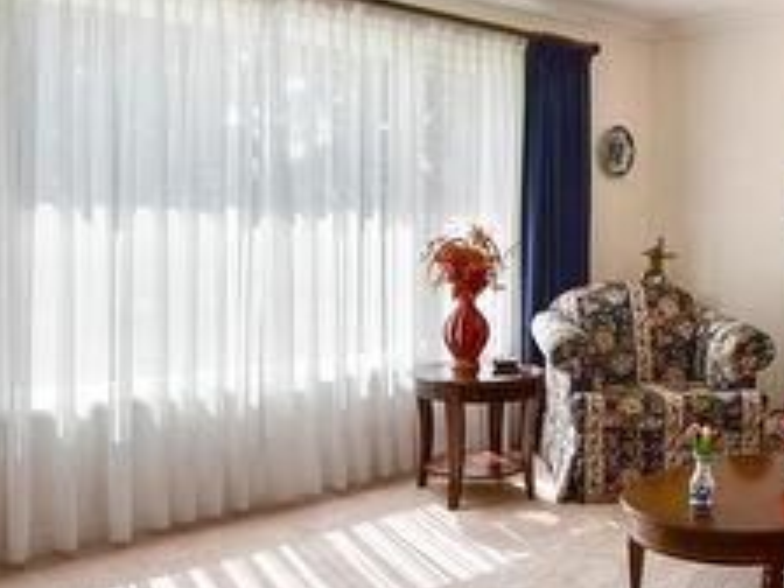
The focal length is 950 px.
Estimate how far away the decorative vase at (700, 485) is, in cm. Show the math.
Endpoints: (701, 456), (701, 514)
Physical span ≈ 19.0 cm
Apparent span = 514 - 456 = 58 px
Depth = focal length × physical span / apparent span = 950 × 19.0 / 58 = 311.2 cm
